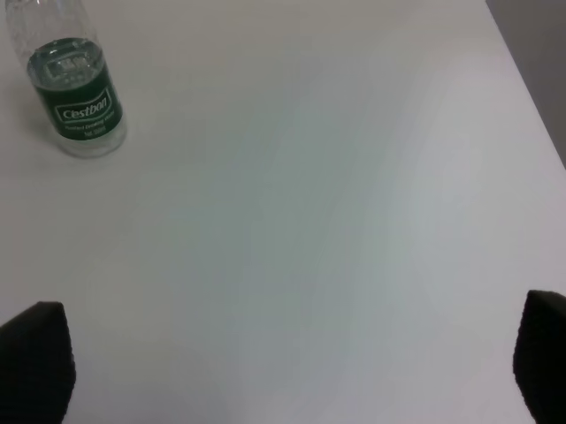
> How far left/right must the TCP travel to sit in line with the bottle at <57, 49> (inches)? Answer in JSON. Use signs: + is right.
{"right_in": -5.6}
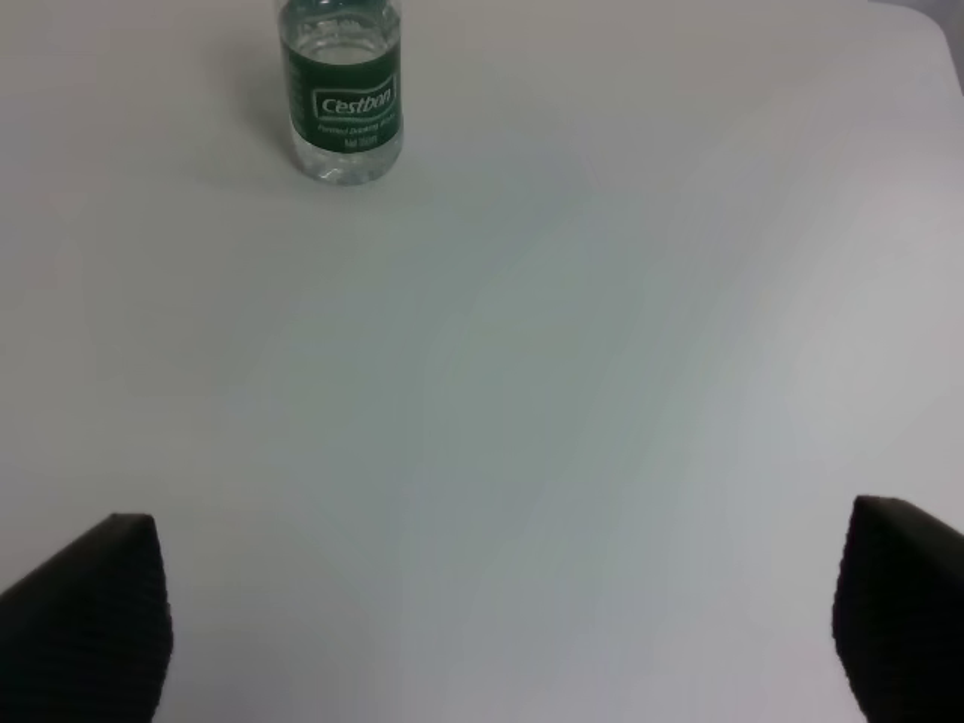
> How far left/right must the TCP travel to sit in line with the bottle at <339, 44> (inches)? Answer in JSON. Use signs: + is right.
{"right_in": -2.5}
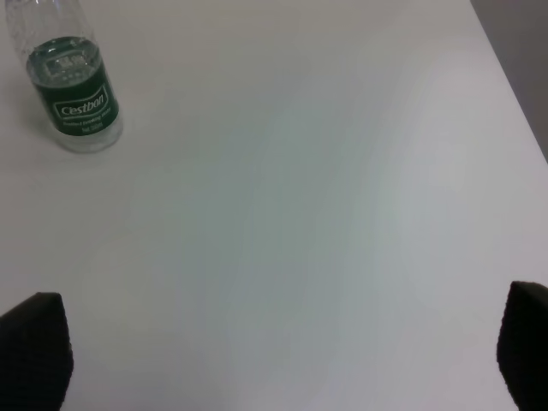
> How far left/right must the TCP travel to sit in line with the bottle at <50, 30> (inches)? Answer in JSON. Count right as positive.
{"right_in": -5.7}
